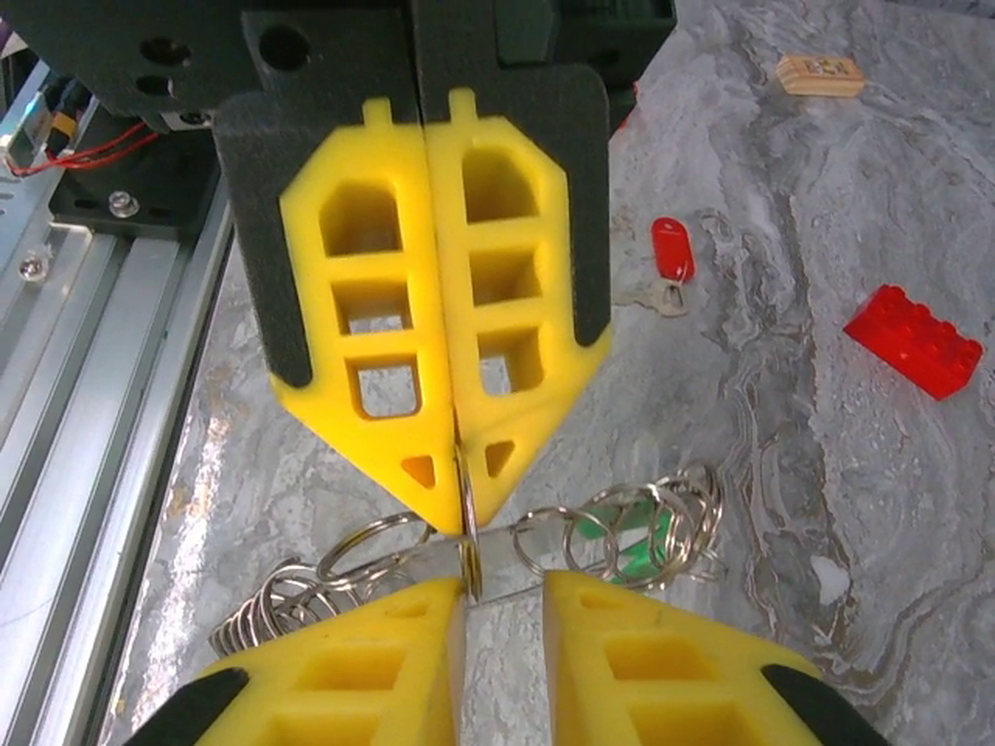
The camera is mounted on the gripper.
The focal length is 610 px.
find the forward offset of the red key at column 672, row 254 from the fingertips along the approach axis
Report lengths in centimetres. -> Around 28.0 centimetres
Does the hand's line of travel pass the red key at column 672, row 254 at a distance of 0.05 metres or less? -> No
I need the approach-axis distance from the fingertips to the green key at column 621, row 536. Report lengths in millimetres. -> Around 141 millimetres
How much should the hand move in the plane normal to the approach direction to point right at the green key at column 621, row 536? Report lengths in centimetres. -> Right: 5.3 centimetres, down: 10.7 centimetres
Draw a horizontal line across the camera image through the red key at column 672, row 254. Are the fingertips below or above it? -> Below
